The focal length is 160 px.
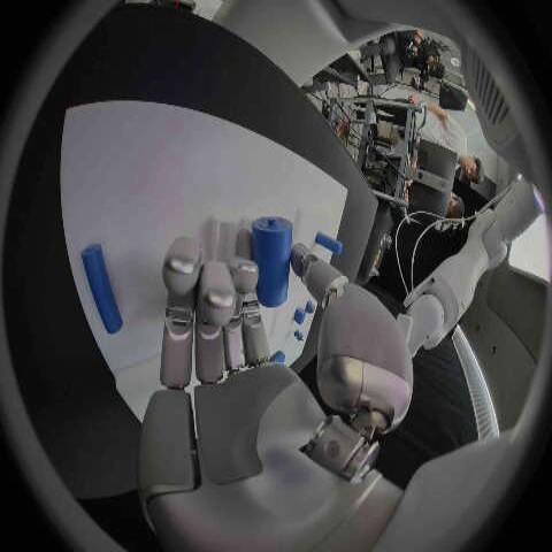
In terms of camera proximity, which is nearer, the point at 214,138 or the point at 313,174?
the point at 214,138

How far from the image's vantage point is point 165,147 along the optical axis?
0.242 feet

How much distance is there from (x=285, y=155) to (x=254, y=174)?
43 millimetres

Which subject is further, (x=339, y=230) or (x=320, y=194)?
(x=339, y=230)

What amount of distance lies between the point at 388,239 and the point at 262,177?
5.133 feet

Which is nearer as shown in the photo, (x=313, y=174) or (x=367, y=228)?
(x=313, y=174)

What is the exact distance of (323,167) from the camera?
19.9cm

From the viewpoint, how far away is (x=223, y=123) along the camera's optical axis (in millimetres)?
93

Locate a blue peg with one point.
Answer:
(101,289)

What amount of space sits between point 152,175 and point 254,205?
0.091m

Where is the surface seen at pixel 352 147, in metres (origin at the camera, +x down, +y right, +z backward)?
(-1.141, 0.899, -1.364)

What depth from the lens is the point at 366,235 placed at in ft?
1.780

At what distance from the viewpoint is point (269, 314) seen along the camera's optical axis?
0.227 metres

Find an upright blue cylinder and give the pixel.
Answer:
(273, 259)

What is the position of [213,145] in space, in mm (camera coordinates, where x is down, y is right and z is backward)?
(-78, -44, -96)

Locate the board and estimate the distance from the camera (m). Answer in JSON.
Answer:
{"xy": [150, 173], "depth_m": 0.074}

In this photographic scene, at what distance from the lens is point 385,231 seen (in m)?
1.218

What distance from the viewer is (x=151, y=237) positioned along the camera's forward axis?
0.291 ft

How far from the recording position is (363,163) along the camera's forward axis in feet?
3.122

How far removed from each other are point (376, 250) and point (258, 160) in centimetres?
136.8
